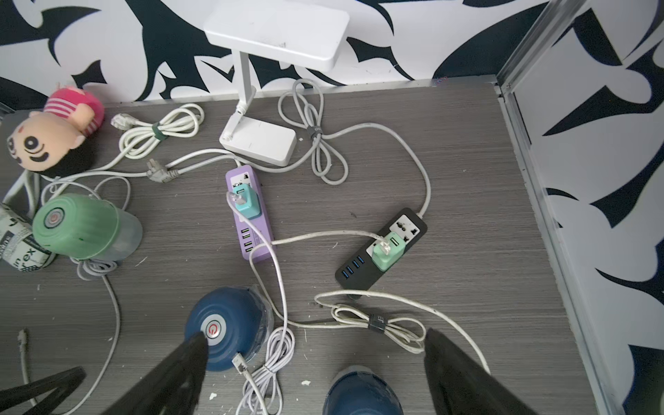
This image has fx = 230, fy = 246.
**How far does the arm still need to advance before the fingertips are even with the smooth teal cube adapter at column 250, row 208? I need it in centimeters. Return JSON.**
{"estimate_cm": 26.9}

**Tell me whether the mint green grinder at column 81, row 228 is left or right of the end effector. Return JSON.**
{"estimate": "left"}

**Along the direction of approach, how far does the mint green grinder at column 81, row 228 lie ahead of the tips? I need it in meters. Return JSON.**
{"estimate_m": 0.211}

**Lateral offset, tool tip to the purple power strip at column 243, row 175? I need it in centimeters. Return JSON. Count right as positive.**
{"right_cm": -14.0}

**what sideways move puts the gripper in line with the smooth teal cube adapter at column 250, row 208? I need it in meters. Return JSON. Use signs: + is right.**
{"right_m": -0.114}

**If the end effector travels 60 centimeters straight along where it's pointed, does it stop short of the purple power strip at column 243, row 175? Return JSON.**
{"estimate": false}

